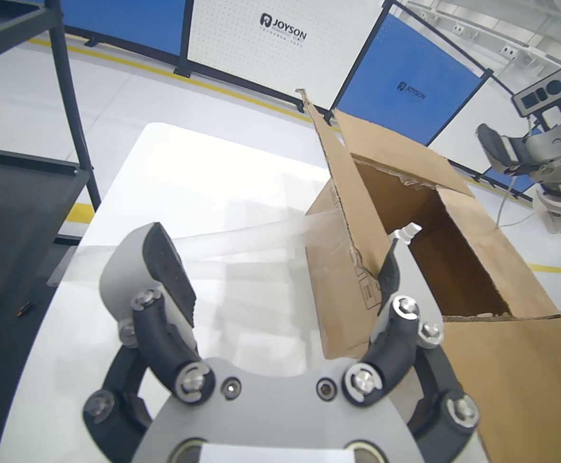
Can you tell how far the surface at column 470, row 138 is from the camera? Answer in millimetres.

approximately 2783 millimetres

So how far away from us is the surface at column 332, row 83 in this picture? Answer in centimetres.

approximately 217.9 centimetres

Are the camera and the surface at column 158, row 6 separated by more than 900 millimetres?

yes

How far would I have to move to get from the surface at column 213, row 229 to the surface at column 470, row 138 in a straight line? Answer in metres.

approximately 3.716 metres

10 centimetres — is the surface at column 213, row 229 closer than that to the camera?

no

